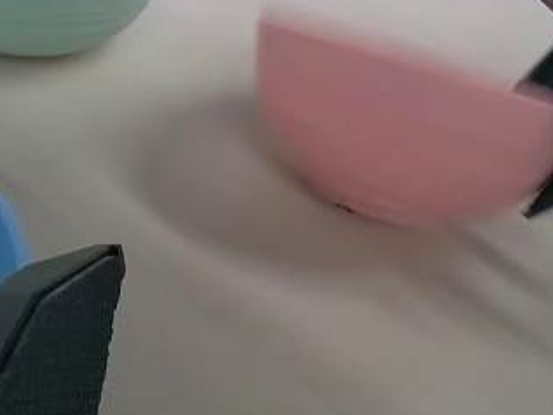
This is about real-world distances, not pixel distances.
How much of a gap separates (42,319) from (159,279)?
5.78 inches

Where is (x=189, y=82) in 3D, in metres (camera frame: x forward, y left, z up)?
(0.305, 0.039, 0.055)

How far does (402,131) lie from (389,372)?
0.077 m

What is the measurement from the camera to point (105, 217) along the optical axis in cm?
23.4

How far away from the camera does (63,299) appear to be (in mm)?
80

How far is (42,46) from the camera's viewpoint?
0.886 ft

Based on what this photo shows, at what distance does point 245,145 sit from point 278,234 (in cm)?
5.1

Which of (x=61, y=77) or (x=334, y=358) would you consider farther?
(x=61, y=77)

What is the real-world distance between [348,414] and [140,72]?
17.6 centimetres

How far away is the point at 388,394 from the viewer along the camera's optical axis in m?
0.210

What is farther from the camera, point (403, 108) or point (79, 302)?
point (403, 108)

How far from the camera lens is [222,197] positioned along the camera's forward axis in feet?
0.837

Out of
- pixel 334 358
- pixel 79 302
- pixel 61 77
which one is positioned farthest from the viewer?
pixel 61 77

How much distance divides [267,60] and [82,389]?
0.167 m

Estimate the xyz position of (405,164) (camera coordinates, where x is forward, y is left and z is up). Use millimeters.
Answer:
(231, -44, 14)

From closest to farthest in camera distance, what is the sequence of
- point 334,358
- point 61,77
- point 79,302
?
1. point 79,302
2. point 334,358
3. point 61,77

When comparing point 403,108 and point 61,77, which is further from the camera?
point 61,77

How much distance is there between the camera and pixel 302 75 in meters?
0.226

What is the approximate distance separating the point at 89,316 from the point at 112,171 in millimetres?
167

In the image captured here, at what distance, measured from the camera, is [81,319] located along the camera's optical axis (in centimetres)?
8.5

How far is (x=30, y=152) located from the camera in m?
0.248

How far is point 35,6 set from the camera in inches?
9.65

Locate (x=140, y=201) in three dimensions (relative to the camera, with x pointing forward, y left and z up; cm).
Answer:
(24.3, 4.8, 0.2)
